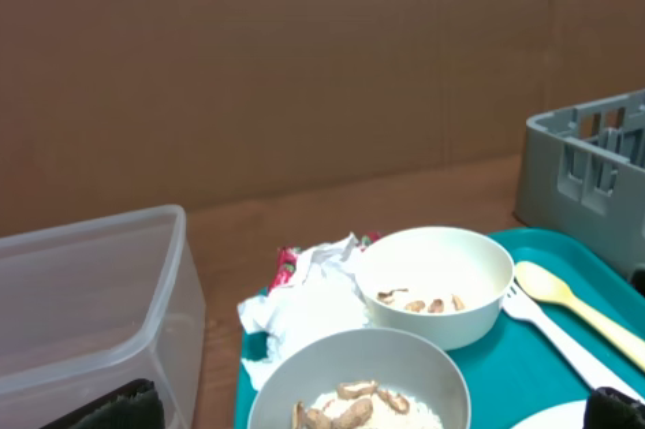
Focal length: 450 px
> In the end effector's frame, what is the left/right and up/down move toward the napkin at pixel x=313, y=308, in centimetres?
Left 4.3 cm and down 10.8 cm
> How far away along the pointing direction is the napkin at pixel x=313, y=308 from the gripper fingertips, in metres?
0.198 m
